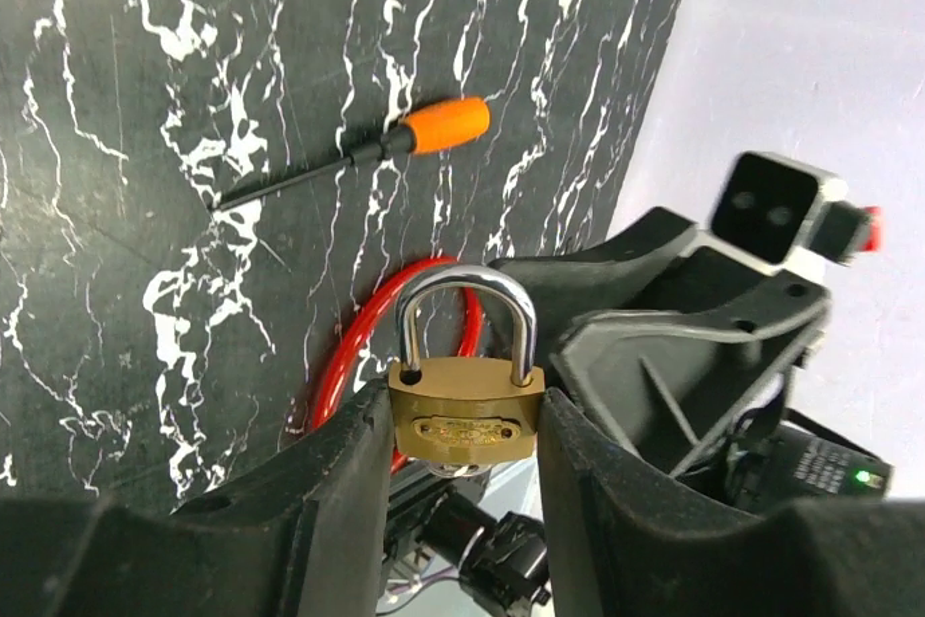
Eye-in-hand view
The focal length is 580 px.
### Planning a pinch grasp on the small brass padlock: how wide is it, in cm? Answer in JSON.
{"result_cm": 3}

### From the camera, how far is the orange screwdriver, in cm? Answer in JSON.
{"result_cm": 35}

